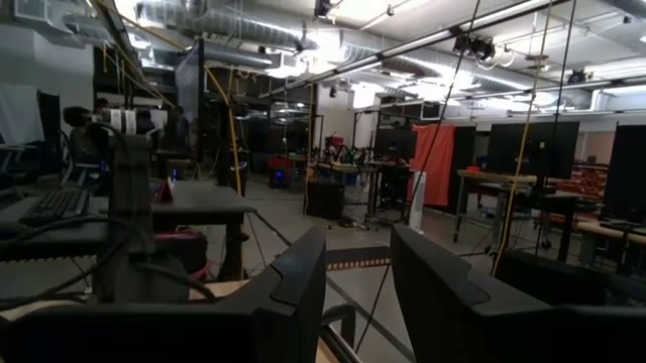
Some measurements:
1. Nearer to camera: the point at (621, 273), or the point at (503, 150)?
the point at (621, 273)
2. What distance is there between the point at (181, 215) and the point at (503, 150)?
2.46m
3. The point at (330, 47) is how far from the camera?
4.44m
4. Distance from the point at (420, 145) to the point at (330, 239)?
2.07m
5. Estimate how far from the lens the point at (330, 239) is.
3.94m
6. Quick one: depth of the point at (420, 145)?
4.90m
7. Give me the depth of the point at (319, 197).
4.85m
